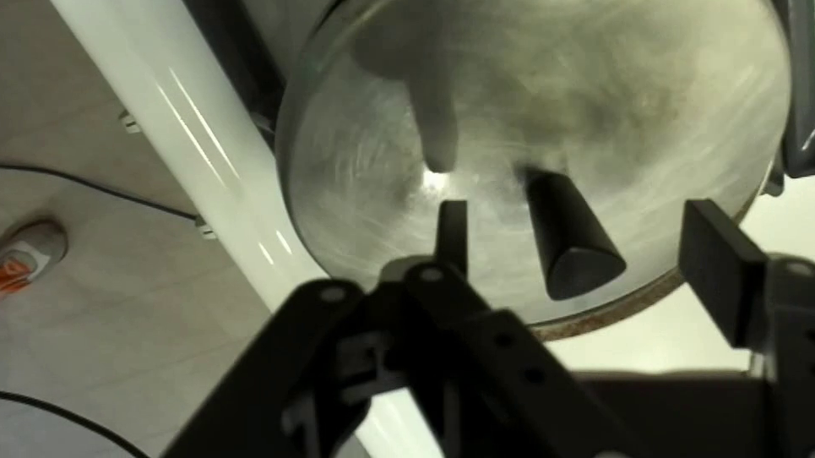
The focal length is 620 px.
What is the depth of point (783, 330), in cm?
9.7
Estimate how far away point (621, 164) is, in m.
0.176
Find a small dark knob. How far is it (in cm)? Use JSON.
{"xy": [578, 253], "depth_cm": 15.1}
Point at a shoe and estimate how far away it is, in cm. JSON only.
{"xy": [22, 256], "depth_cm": 130.9}
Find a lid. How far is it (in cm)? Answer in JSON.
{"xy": [555, 46], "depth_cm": 15.1}
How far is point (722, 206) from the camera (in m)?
0.190
